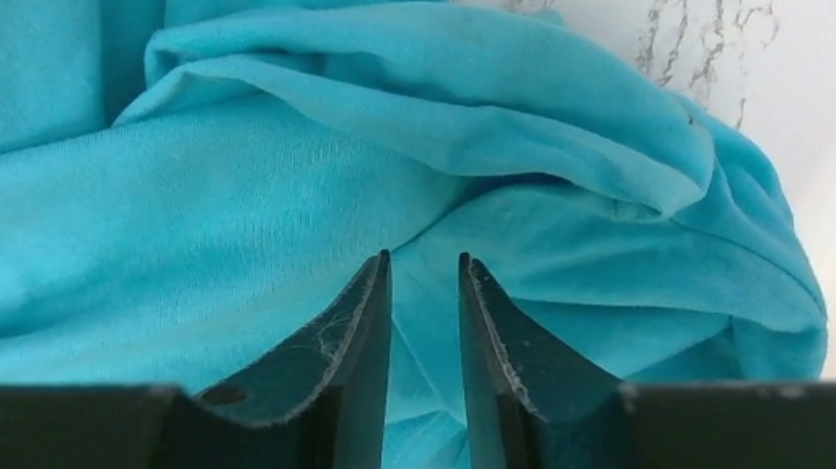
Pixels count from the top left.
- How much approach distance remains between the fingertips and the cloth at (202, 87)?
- approx. 31 millimeters
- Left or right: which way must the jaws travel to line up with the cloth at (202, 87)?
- left
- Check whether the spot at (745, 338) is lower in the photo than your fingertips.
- yes
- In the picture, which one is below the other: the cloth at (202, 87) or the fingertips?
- the fingertips
